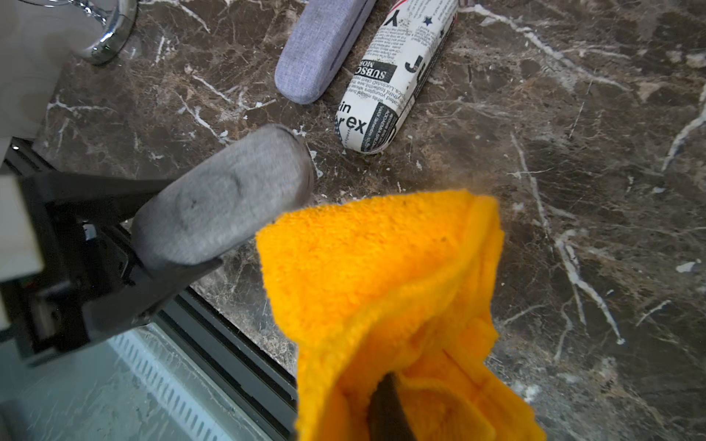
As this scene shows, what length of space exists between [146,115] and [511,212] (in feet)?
1.599

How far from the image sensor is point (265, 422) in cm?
26.5

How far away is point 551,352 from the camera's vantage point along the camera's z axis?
199mm

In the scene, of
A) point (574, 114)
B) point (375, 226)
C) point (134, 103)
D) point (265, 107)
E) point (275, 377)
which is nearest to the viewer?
point (375, 226)

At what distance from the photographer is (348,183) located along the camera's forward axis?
0.262 meters

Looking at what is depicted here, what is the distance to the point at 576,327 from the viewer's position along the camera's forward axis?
195 mm

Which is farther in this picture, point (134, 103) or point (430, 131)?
point (134, 103)

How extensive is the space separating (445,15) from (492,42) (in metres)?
0.055

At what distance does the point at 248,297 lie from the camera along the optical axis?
0.287 m

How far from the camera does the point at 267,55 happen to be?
0.308 m

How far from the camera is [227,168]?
165 millimetres

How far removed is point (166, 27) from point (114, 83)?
0.406 feet

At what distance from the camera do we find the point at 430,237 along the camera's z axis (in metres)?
0.084

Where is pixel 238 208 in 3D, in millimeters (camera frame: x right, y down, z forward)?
(-75, -6, 163)

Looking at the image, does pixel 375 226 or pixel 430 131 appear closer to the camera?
pixel 375 226

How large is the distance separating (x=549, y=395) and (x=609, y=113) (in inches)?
8.59

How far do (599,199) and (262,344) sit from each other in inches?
13.41

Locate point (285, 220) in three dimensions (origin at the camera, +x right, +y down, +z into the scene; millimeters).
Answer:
(-27, 0, 100)

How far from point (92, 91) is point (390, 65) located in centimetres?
51.0

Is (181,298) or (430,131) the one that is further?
(181,298)

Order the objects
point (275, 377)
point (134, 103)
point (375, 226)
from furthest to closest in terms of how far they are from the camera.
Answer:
point (134, 103), point (275, 377), point (375, 226)

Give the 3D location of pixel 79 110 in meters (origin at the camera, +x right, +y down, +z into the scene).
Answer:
(-0.460, -0.172, 0.417)

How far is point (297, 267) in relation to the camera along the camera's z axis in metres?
0.088
